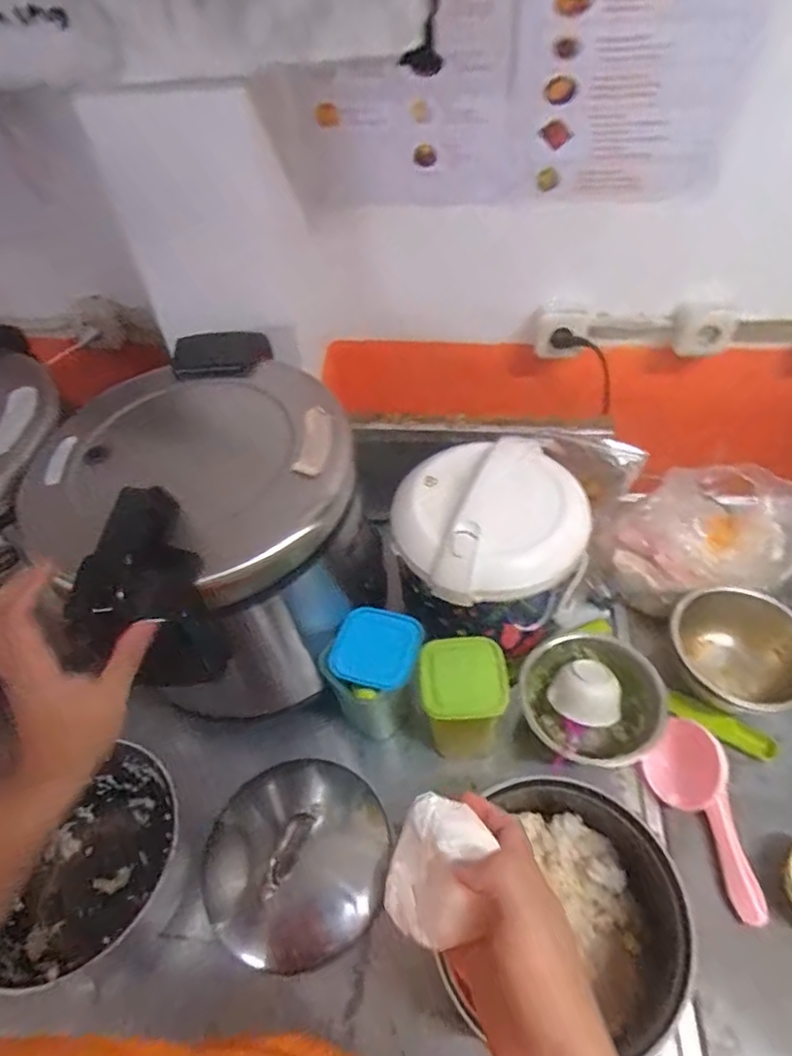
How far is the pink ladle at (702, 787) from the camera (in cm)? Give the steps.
Edges: (650, 749), (767, 924)
True size ≈ 23.2 cm
Size in the image = √((767 − 650)² + (924 − 749)²) = 211 px
Focal length ≈ 580 px
Distance = focal length × true size / size in the image = 580 × 23.2 / 211 = 63.8 cm
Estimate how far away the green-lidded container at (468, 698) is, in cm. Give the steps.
Edges: (462, 637), (462, 759)
True size ≈ 15.3 cm
Size in the image = 759 − 637 = 122 px
Distance = focal length × true size / size in the image = 580 × 15.3 / 122 = 72.7 cm
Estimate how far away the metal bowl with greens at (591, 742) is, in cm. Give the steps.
Edges: (518, 695), (667, 695)
True size ≈ 19.1 cm
Size in the image = 667 − 518 = 149 px
Distance = focal length × true size / size in the image = 580 × 19.1 / 149 = 74.3 cm
